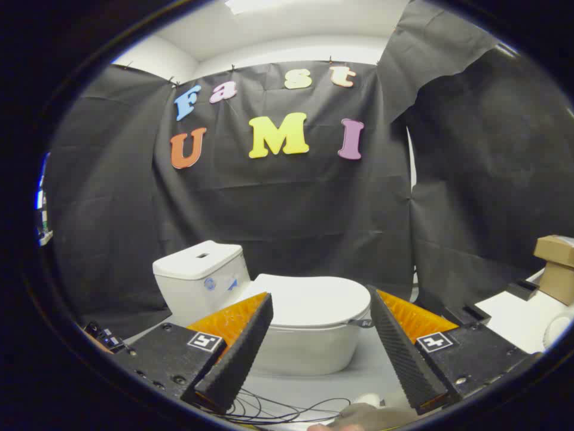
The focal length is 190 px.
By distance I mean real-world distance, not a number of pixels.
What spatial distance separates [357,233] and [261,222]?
0.640 meters

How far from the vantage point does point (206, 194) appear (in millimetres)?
1304

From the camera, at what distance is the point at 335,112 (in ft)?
3.761

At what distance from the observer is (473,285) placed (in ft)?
1.406

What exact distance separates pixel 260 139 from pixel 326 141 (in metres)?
0.446

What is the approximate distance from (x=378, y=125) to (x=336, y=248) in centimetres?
100.7

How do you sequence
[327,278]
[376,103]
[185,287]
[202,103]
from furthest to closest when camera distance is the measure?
[202,103], [376,103], [327,278], [185,287]

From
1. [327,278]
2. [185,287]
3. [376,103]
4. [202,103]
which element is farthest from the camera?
[202,103]

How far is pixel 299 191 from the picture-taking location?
1.235 metres

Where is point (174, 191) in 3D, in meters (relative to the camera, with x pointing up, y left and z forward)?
(0.208, 0.895, 1.305)

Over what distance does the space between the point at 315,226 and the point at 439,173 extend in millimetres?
833

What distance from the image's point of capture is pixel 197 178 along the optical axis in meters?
1.306

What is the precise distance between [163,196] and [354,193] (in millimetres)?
1462

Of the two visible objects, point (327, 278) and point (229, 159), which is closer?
point (327, 278)

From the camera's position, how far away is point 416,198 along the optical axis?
907mm

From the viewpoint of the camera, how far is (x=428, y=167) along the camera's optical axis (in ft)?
2.509

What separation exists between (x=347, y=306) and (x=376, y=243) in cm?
78.7

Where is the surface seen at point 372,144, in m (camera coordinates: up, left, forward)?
(0.548, -0.540, 1.105)

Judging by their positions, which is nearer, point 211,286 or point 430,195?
point 211,286

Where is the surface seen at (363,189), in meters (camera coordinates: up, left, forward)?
(0.197, -0.492, 1.170)

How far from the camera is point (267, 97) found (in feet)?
3.865

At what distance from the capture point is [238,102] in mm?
1208

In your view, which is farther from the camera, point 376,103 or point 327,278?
point 376,103
